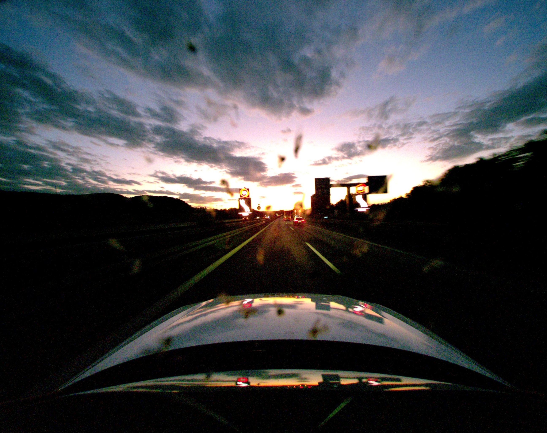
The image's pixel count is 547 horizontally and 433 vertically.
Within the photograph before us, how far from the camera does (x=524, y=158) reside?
25413mm

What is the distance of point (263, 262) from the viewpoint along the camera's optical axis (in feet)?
22.5

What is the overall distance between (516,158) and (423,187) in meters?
31.4

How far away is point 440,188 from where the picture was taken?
4676 cm

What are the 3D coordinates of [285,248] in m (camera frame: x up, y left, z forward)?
(-1.61, -0.40, 10.18)

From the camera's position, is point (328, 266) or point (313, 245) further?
point (313, 245)

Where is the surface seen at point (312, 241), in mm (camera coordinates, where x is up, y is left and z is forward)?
(-1591, -2127, 12393)

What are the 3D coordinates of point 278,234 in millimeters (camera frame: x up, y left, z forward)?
(-1673, -141, 18280)

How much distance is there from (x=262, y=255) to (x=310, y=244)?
394 centimetres

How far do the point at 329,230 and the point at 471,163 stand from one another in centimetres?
4116

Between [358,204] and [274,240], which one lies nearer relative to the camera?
[274,240]

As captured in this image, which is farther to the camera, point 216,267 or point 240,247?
point 240,247

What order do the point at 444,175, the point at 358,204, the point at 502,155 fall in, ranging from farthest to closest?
the point at 444,175, the point at 502,155, the point at 358,204

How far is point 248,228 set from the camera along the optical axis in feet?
62.8

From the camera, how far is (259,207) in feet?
129

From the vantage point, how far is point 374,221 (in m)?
20.6

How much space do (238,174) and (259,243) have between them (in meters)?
17.4

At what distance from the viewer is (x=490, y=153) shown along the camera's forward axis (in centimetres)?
3606

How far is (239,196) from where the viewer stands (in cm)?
2807

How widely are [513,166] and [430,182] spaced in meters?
33.6

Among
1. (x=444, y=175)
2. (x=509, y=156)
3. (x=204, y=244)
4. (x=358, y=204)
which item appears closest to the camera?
(x=204, y=244)

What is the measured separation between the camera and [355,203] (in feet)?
90.9

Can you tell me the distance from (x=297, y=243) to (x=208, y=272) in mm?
6847
